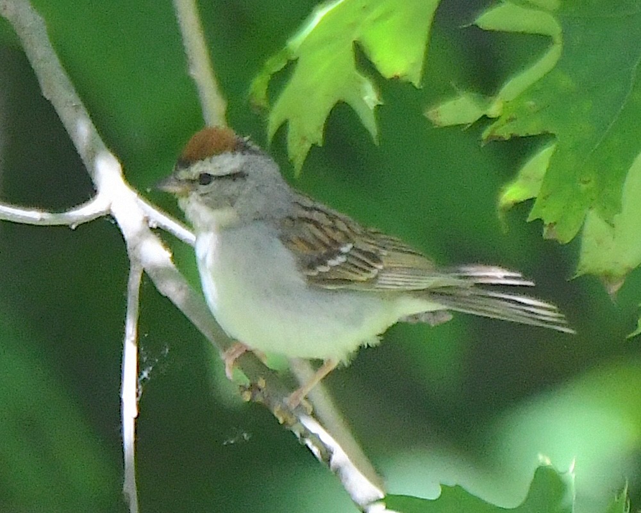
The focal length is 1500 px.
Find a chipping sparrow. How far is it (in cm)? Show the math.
Pixel: (316, 265)
Endpoints: (159, 185), (569, 329)
Size in pixels = √((569 − 159)² + (329 − 185)²) = 435 px
True size ≈ 12.8 cm
Depth = focal length × true size ÷ size in pixels = 1500 × 12.8 ÷ 435 = 44.1 cm
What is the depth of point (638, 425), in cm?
50.0
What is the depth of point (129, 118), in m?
0.45
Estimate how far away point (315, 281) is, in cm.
44.2
